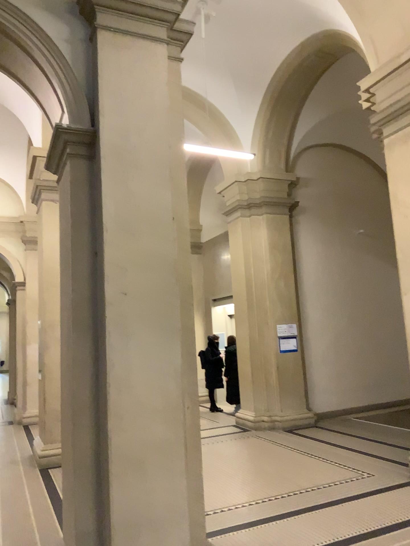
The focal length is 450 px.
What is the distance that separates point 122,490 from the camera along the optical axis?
112 inches

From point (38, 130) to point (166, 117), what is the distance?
118cm

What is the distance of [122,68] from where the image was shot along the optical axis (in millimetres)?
3285

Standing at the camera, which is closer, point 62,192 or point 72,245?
point 72,245

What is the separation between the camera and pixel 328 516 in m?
4.05

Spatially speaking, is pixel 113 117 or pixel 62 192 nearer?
pixel 113 117

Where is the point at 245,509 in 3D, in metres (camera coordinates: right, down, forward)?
(0.39, 2.27, 4.25)

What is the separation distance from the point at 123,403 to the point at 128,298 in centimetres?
68

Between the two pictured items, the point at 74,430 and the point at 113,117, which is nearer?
the point at 74,430

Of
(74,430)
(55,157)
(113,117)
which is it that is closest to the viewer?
(74,430)

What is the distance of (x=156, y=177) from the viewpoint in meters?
3.28

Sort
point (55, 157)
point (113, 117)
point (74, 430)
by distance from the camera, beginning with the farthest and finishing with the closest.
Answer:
point (55, 157) > point (113, 117) > point (74, 430)

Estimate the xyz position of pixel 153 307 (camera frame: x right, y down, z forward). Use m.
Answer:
(-0.35, 0.28, 3.12)

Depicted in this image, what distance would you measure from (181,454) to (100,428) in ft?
1.92

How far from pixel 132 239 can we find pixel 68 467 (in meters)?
1.57

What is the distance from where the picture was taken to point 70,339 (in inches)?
124

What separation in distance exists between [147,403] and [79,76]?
2389 millimetres

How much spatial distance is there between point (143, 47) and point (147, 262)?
1637 millimetres

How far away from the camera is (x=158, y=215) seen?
325 cm

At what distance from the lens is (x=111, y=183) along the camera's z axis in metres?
3.14

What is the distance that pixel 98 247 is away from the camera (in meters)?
3.09

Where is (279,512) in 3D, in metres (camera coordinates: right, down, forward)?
(0.69, 2.25, 4.17)

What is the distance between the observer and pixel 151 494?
2914 millimetres
